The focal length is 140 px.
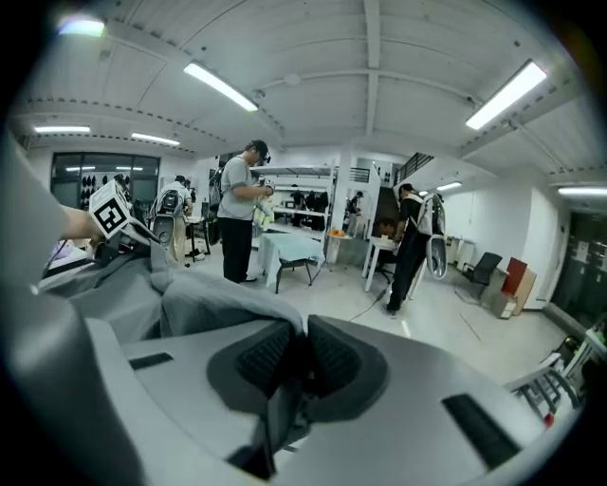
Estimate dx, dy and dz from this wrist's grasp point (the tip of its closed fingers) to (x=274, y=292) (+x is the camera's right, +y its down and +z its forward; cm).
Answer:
(-39.9, 56.1, 164.8)

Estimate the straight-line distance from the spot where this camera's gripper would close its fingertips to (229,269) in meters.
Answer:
1.606

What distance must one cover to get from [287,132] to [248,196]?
2738mm

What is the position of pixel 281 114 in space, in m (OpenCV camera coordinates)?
(-0.491, -2.553, 2.196)

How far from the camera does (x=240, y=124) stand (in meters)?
2.529

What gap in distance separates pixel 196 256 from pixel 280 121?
323.4cm

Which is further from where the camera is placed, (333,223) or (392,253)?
(333,223)

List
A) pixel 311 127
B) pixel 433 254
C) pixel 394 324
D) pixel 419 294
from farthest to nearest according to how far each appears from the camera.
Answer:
pixel 311 127
pixel 419 294
pixel 394 324
pixel 433 254

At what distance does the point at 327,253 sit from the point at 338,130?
267.8cm

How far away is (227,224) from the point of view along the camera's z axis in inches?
52.31

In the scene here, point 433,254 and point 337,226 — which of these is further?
point 337,226

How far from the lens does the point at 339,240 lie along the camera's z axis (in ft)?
9.602

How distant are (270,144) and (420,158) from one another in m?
5.083

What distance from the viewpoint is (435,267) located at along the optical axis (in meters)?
1.088

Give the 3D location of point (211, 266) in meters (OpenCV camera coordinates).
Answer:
(-1.646, 0.372, 2.217)

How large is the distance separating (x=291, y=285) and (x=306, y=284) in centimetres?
23.2

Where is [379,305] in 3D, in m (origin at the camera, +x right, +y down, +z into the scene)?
(0.984, 0.806, 1.708)

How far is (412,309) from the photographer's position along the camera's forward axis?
1593mm

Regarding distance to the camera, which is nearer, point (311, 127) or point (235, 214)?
point (235, 214)

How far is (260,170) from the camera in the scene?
2.877 meters

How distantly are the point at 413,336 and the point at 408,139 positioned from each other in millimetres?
3374

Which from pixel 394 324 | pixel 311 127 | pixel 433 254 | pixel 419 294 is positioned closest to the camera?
pixel 433 254

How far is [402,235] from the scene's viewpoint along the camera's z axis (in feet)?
5.004

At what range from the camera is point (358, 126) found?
2311 millimetres

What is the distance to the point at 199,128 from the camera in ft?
7.974

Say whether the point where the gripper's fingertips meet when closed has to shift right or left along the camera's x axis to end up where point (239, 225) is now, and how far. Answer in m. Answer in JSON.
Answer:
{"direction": "left", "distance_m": 0.680}

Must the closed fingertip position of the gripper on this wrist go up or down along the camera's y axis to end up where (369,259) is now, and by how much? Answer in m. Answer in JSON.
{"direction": "down", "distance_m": 0.233}
